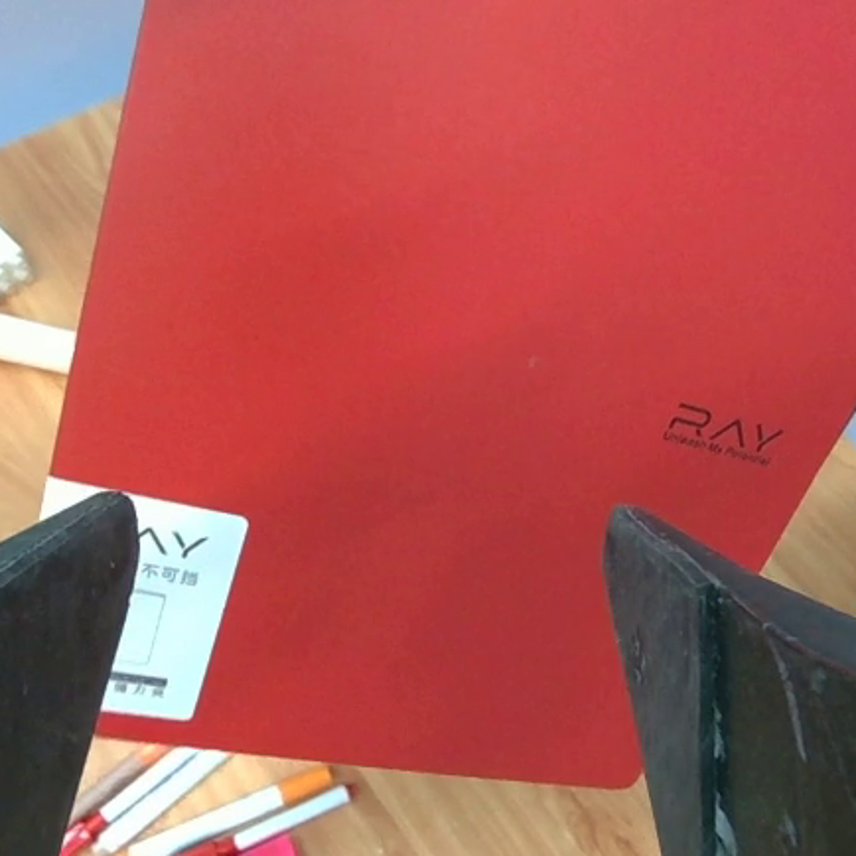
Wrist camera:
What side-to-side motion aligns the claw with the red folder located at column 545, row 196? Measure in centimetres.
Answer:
4.3 centimetres to the right to line up with the red folder located at column 545, row 196.
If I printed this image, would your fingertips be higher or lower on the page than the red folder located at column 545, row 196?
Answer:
In the image, the fingertips appear lower than the red folder located at column 545, row 196.
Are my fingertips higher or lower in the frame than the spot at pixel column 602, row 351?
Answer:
The fingertips are lower in the frame.
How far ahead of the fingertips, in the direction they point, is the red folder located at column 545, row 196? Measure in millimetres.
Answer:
About 103 millimetres.
